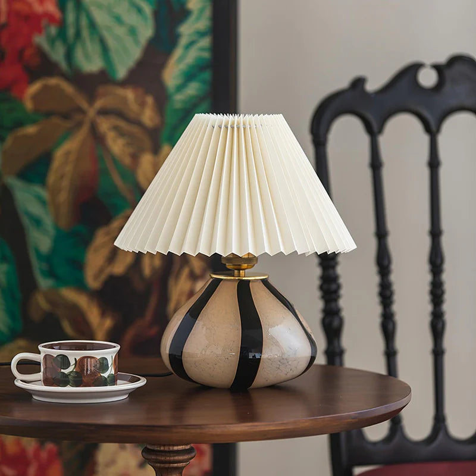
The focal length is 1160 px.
The estimate for the length of the teacup is 0.13 metres.
From the lens, the white saucer is about 1.39 metres away.
The ceramic lamp base is roughly 0.19 metres across.
